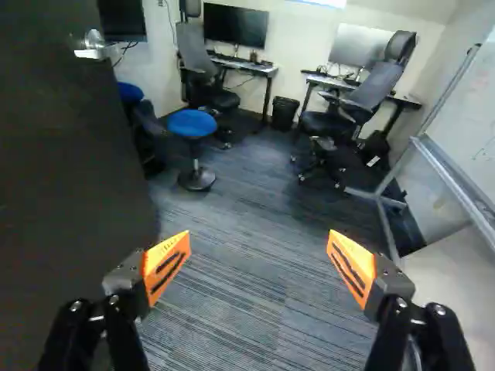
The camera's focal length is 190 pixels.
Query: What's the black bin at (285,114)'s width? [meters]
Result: I'd estimate 0.313 meters.
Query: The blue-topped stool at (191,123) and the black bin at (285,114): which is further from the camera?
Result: The black bin, I'd say.
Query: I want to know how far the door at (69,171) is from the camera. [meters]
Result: Roughly 0.484 meters from the viewpoint.
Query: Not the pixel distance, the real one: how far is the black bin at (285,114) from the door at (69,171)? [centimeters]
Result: 248.4 centimeters or so.
